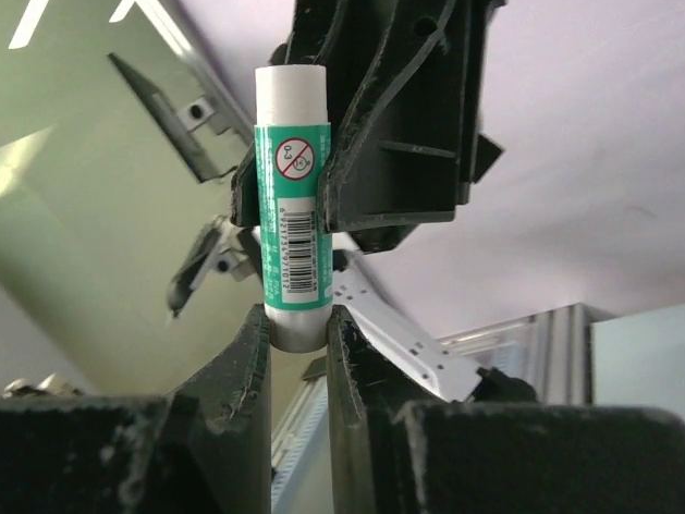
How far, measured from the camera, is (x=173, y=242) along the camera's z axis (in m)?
1.232

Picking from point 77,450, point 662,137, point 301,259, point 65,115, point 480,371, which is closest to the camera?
point 77,450

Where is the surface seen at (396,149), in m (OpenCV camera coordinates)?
(0.018, -0.036, 0.158)

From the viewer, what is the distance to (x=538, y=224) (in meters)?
0.687

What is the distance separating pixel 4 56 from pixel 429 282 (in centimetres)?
116.6

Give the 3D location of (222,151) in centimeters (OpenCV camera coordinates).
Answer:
(-20.6, -18.0, 78.8)

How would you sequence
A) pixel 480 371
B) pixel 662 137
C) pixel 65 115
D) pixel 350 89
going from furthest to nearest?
pixel 65 115, pixel 662 137, pixel 480 371, pixel 350 89

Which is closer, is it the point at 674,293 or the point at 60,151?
the point at 674,293

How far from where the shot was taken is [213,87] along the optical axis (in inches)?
28.08

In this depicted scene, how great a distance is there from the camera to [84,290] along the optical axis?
152.2 centimetres

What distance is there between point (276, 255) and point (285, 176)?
2.0 centimetres

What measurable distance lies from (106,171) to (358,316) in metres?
0.973

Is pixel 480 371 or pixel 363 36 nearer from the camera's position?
pixel 363 36

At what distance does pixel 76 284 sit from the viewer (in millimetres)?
1525

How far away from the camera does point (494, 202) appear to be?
2.269 ft

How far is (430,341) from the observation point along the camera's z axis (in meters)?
0.496

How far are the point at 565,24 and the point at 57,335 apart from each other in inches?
76.48

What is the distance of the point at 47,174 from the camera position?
1.276m

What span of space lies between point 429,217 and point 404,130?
0.104ft

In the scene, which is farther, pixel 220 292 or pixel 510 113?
pixel 220 292

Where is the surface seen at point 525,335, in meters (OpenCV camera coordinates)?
(0.275, 0.120, 0.732)

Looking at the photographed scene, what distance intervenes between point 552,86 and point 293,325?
1.901ft

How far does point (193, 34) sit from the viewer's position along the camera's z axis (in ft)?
2.281
